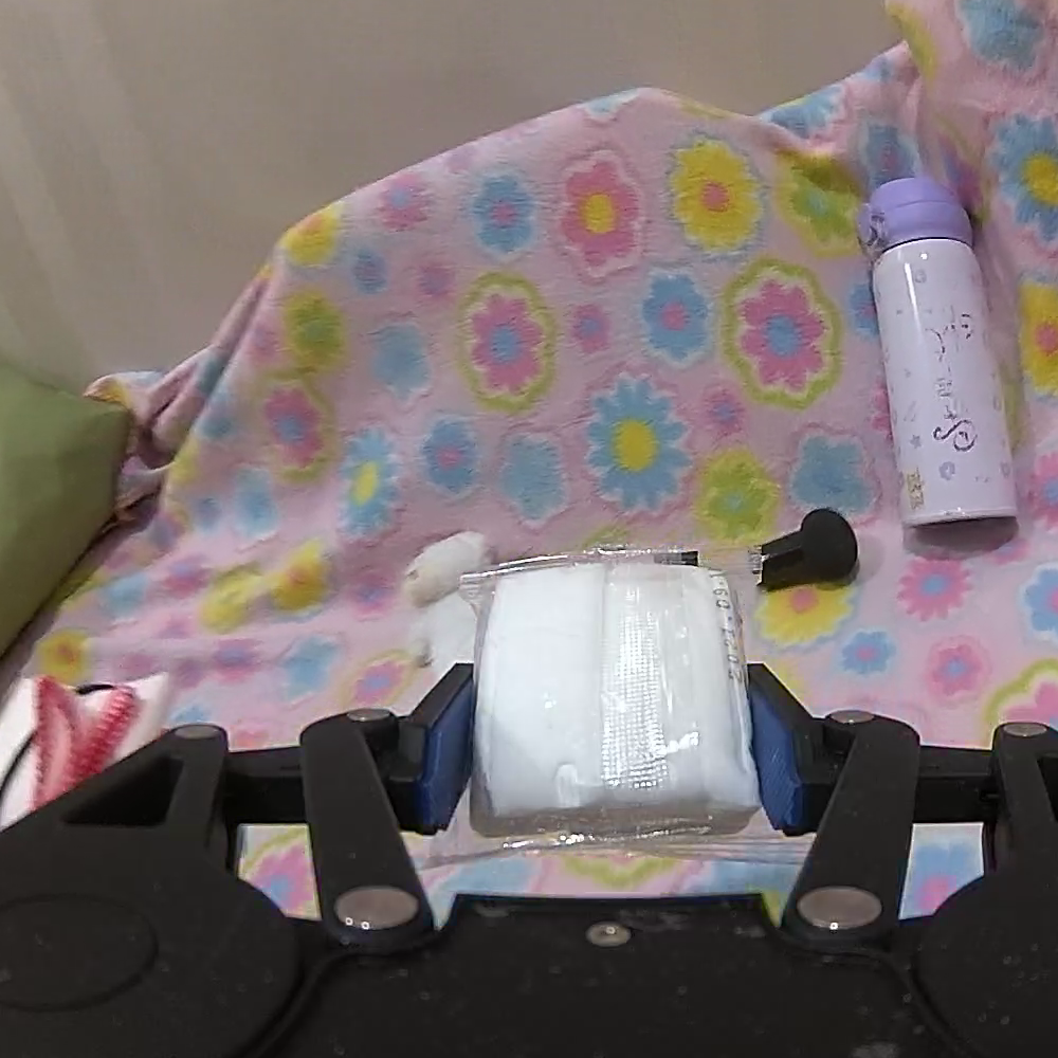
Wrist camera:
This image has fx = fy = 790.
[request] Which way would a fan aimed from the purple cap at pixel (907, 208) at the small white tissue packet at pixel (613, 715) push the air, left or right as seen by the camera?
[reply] Left
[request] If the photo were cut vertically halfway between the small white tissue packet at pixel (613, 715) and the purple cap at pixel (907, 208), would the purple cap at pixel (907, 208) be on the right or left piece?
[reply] Right
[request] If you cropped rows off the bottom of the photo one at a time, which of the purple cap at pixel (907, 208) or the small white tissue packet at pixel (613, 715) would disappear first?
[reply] The small white tissue packet
